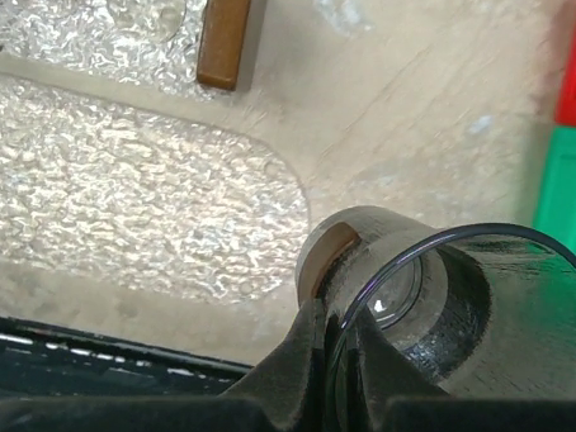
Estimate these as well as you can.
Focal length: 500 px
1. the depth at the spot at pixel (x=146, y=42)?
313 mm
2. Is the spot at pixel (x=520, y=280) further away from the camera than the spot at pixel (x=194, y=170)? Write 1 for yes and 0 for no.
0
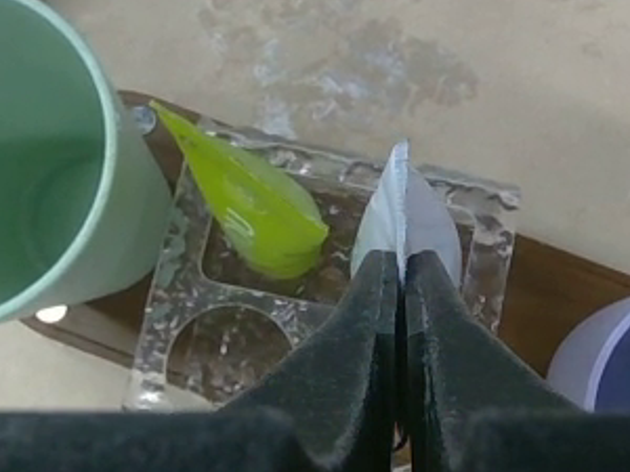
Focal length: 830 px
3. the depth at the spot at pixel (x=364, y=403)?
82 mm
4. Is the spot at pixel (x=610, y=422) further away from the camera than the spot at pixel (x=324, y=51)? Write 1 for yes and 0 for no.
0
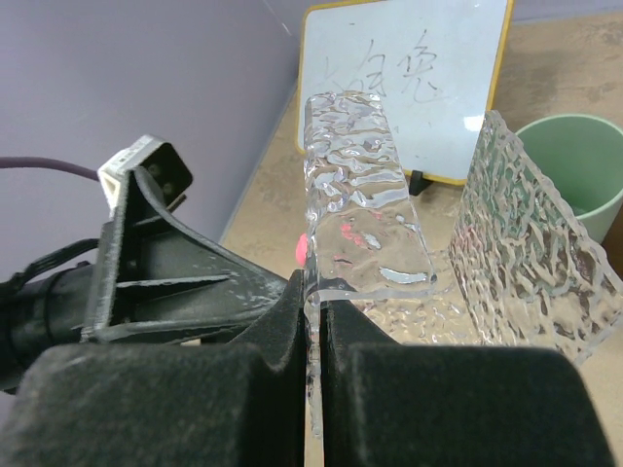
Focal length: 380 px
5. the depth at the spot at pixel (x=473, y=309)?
184 mm
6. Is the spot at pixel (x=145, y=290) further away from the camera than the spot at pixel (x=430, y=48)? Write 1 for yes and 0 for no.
0
